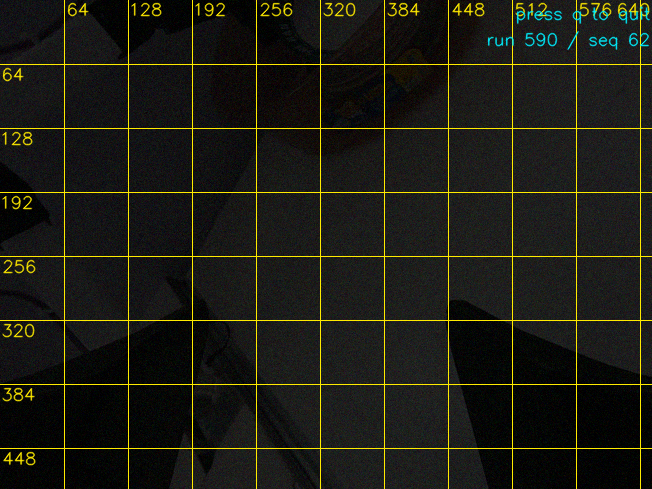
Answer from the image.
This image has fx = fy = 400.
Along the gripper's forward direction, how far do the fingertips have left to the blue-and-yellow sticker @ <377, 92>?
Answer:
About 38.2 centimetres.
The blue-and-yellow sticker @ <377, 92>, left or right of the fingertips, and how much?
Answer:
From here, 6.2 centimetres to the right.
